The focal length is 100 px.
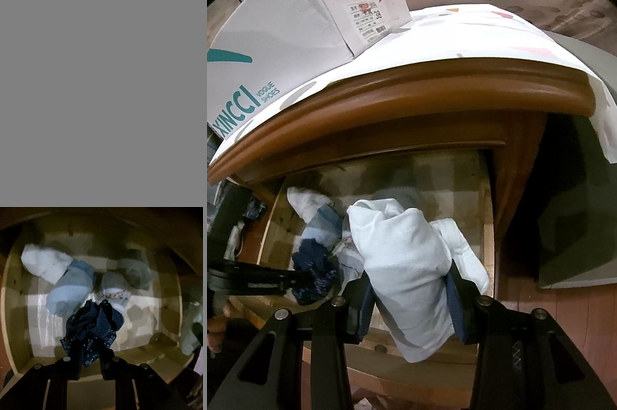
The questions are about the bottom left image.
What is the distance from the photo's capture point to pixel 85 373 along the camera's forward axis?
11.9 centimetres

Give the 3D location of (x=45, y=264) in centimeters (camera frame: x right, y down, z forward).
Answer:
(-8.8, -7.3, 12.5)

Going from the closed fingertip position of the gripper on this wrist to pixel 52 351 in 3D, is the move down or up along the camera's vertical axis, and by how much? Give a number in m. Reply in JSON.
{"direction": "down", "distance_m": 0.045}

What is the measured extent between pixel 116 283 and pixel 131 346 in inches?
6.23

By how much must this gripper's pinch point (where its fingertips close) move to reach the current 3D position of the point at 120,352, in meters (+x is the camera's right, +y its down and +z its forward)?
(0.057, 0.051, 0.062)

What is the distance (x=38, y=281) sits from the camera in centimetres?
15.7

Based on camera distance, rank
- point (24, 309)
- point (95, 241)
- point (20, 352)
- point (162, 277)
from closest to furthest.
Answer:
point (20, 352), point (24, 309), point (95, 241), point (162, 277)

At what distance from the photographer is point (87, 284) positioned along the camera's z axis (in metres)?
0.149

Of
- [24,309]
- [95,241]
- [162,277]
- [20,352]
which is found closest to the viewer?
[20,352]

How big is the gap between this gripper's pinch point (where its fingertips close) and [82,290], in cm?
7.5

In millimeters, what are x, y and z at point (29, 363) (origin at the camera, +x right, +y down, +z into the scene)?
(-125, 97, 112)

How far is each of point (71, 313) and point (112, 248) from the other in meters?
0.191

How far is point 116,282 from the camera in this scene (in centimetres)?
16.9

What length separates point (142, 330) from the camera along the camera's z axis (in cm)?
23.1

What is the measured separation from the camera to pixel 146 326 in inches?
9.26

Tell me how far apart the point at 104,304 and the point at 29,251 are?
0.491ft

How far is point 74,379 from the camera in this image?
0.059m

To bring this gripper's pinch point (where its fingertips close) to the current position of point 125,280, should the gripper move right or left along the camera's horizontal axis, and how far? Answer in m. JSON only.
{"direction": "right", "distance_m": 0.064}

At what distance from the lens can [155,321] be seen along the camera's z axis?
0.808 ft

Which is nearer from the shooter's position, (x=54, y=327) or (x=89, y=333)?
(x=89, y=333)

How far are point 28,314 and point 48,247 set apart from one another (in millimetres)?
132

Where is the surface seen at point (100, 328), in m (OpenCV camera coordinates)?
(-0.001, 0.025, 0.120)

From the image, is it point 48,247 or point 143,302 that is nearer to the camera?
point 48,247

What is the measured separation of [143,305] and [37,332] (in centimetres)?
25.3

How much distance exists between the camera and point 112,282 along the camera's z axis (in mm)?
167

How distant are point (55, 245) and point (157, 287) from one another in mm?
294

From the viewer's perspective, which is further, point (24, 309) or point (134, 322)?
point (134, 322)
